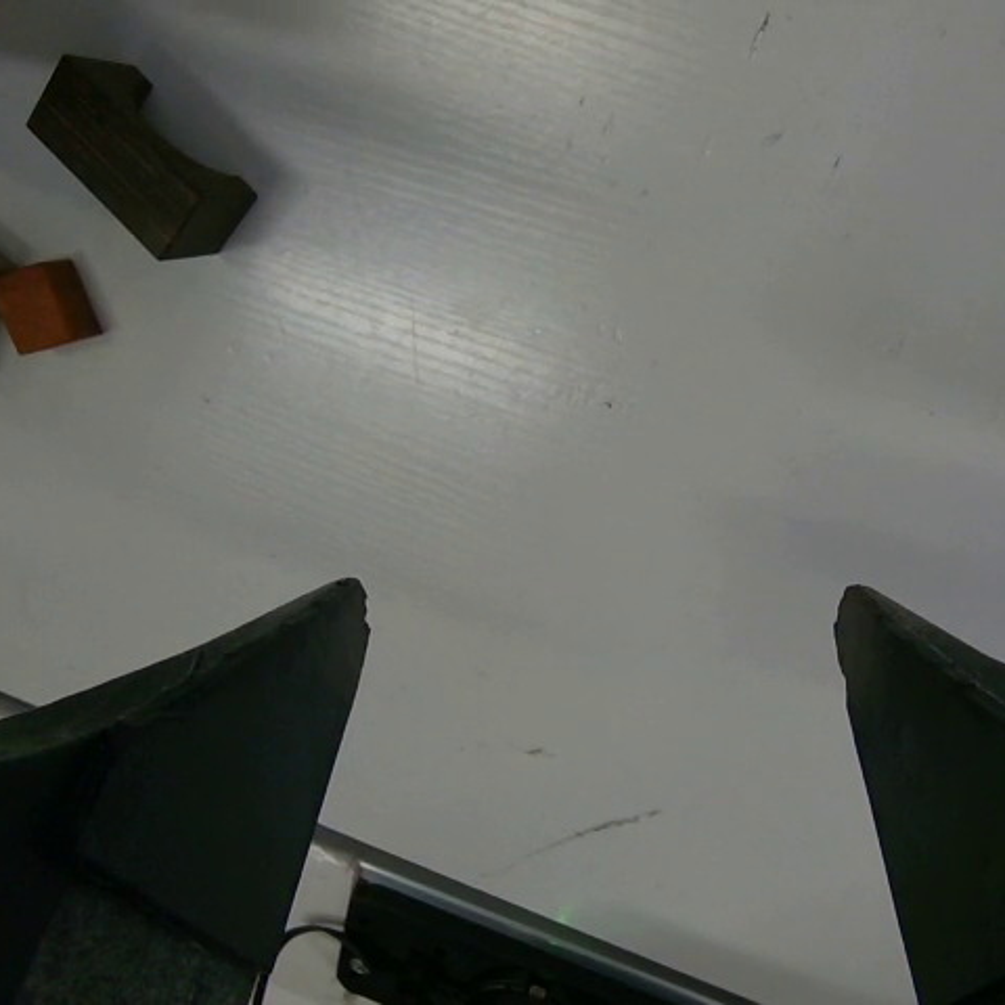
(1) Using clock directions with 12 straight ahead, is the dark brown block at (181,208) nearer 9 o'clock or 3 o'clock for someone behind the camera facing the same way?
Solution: 9 o'clock
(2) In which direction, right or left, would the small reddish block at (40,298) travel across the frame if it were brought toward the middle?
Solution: right
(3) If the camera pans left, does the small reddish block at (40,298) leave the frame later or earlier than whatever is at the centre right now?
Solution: later
